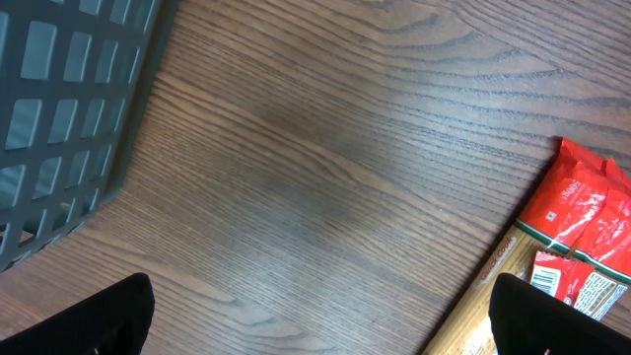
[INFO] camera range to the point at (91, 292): 12.6 in
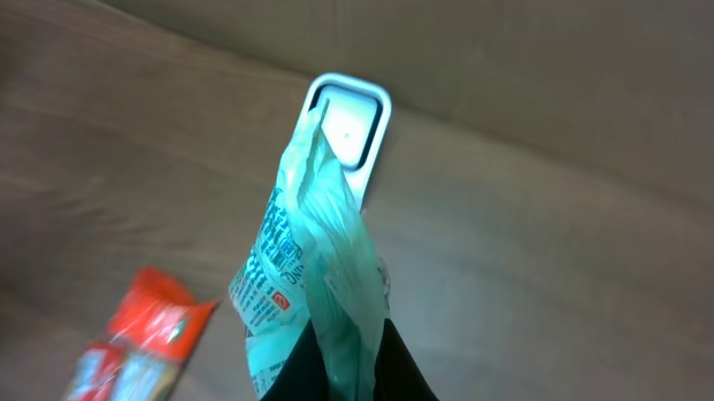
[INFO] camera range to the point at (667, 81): 12.1 in
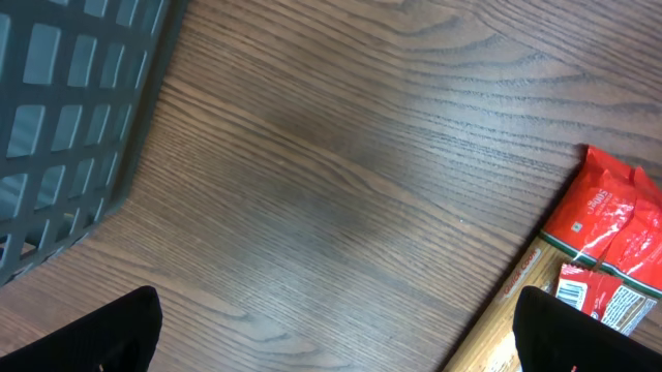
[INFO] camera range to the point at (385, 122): 9.9 in
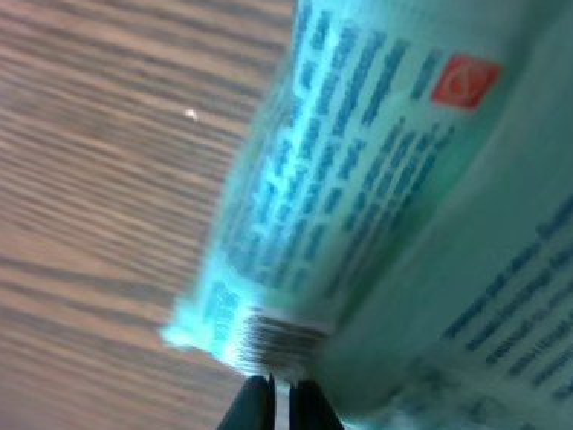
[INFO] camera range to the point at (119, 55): 3.4 in
